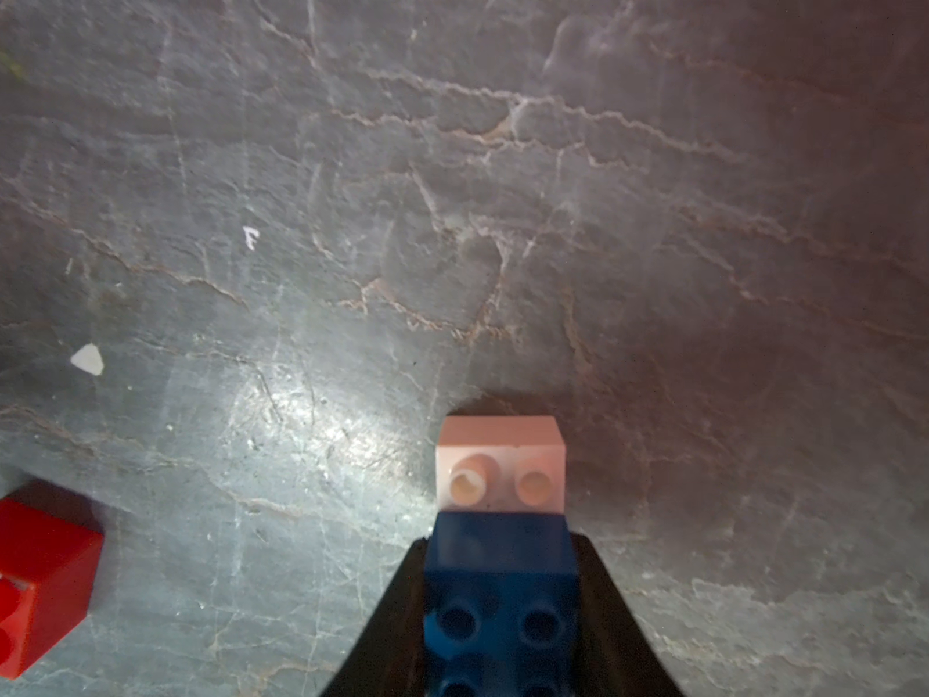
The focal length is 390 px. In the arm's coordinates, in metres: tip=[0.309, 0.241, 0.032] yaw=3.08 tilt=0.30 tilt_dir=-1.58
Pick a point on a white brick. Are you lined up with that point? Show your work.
White brick: at (500, 459)
Spot straight below the gripper: (492, 565)
Error right in the image ≈ 0.002 m
Error up in the image ≈ 0.024 m
Image right, in the arm's axes = (cos(yaw), sin(yaw)) = (cos(3.08), sin(3.08)) = (-0.998, 0.062)
Image up, in the arm's axes = (-sin(yaw), cos(yaw)) = (-0.062, -0.998)
Move = error right · image right + error up · image up = 0.002 · (-0.998, 0.062) + 0.024 · (-0.062, -0.998) = (-0.003, -0.024) m
Target = tip + move = (0.309, 0.241) + (-0.003, -0.024) = (0.306, 0.217) m
Distance to move = √((-0.003)² + (-0.024)²) = 0.024 m
Lined up (within 0.02 m)? 0.024 ≥ 0.02, so no
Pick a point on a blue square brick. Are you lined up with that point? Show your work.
Blue square brick: at (500, 590)
Spot straight below the gripper: (492, 565)
Error right in the image ≈ 0.002 m
Error up in the image ≈ 0.006 m (as if seen from straight overhead; perspective puts the point's pixel below the landing spot)
Image right, in the arm's axes = (cos(yaw), sin(yaw)) = (cos(3.08), sin(3.08)) = (-0.998, 0.062)
Image up, in the arm's axes = (-sin(yaw), cos(yaw)) = (-0.062, -0.998)
Move = error right · image right + error up · image up = 0.002 · (-0.998, 0.062) + 0.006 · (-0.062, -0.998) = (-0.002, -0.006) m
Target = tip + move = (0.309, 0.241) + (-0.002, -0.006) = (0.307, 0.235) m
Distance to move = √((-0.002)² + (-0.006)²) = 0.006 m
Lined up (within 0.02 m)? 0.006 < 0.02, so yes
